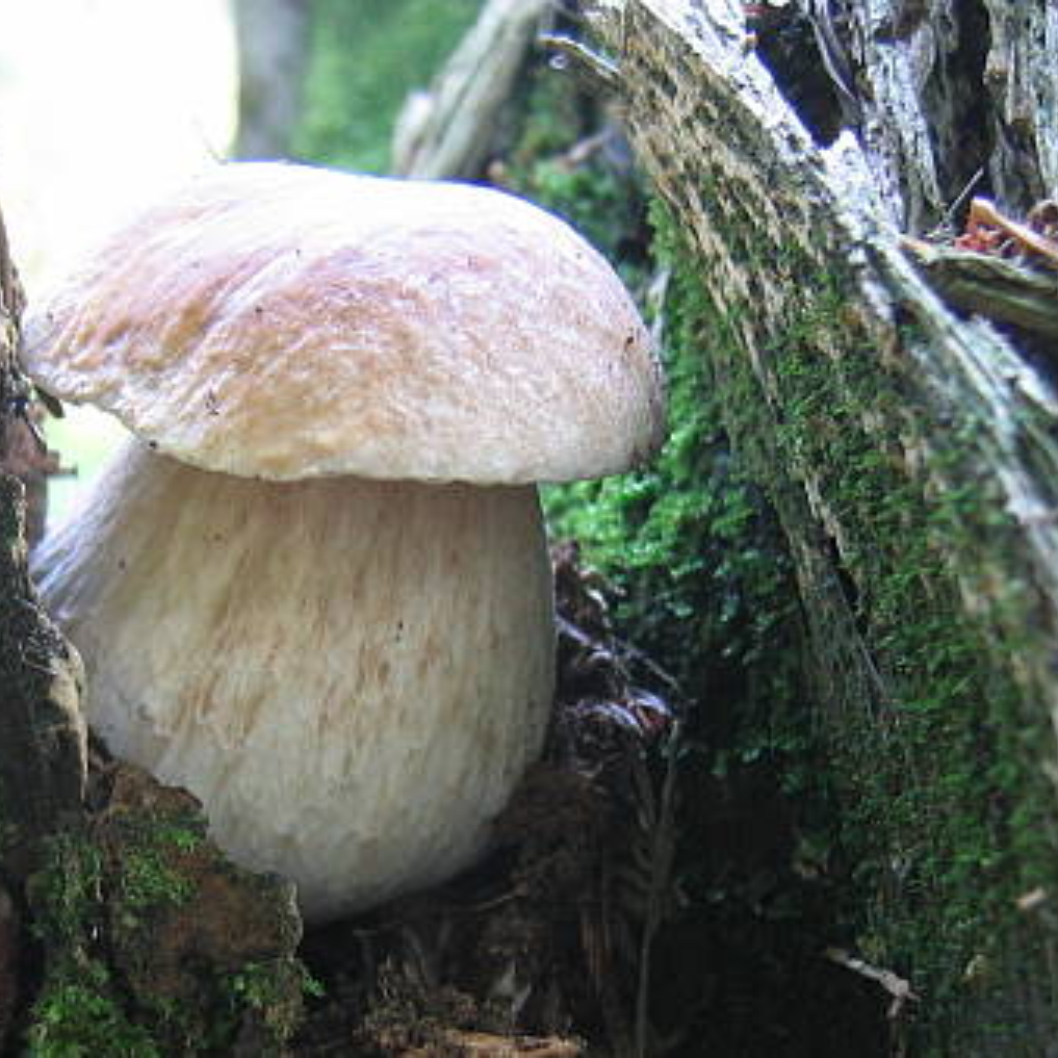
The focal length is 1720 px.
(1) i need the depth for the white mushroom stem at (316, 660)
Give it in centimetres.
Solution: 31
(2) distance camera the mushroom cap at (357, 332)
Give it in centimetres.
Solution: 27
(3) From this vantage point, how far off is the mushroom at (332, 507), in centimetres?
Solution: 30
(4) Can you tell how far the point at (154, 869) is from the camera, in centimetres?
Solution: 28
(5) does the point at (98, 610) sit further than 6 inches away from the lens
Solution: yes
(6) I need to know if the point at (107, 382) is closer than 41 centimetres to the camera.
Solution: yes
